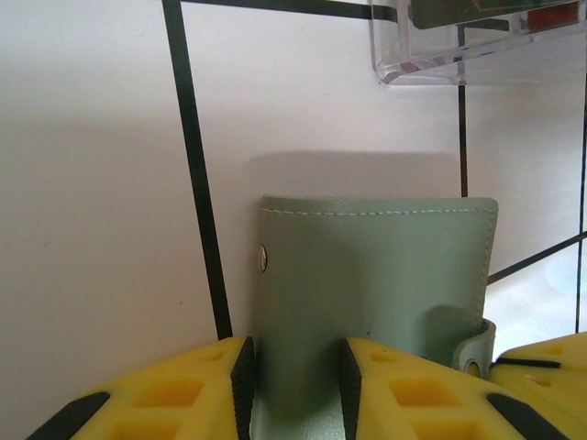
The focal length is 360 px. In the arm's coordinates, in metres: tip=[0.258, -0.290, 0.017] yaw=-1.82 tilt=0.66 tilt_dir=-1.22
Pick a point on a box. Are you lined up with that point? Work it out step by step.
Box: at (477, 41)
Going straight down, the gripper lands at: (297, 354)
Offset right in the picture ≈ 0.051 m
Offset up in the picture ≈ 0.083 m
Picture right, in the arm's axes = (cos(yaw), sin(yaw)) = (cos(-1.82), sin(-1.82)) = (-0.247, -0.969)
Picture up, in the arm's axes = (-sin(yaw), cos(yaw)) = (0.969, -0.247)
Move = offset right * picture right + offset up * picture up = 0.051 * (-0.247, -0.969) + 0.083 * (0.969, -0.247) = (0.068, -0.070) m
New position = tip + move = (0.258, -0.290) + (0.068, -0.070) = (0.326, -0.360) m
Distance to move = sqrt(0.068^2 + (-0.070)^2) = 0.098 m
Lined up (within 0.02 m)? 0.098 >= 0.02, so no
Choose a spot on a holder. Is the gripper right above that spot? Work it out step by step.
Holder: at (376, 285)
Going straight down, the gripper lands at: (297, 354)
Offset right in the picture ≈ 0.018 m
Offset up in the picture ≈ 0.017 m
Picture right, in the arm's axes = (cos(yaw), sin(yaw)) = (cos(-1.82), sin(-1.82)) = (-0.247, -0.969)
Picture up, in the arm's axes = (-sin(yaw), cos(yaw)) = (0.969, -0.247)
Move = offset right * picture right + offset up * picture up = 0.018 * (-0.247, -0.969) + 0.017 * (0.969, -0.247) = (0.012, -0.022) m
New position = tip + move = (0.258, -0.290) + (0.012, -0.022) = (0.270, -0.312) m
Distance to move = sqrt(0.012^2 + (-0.022)^2) = 0.025 m
Lined up (within 0.02 m)? 0.025 >= 0.02, so no
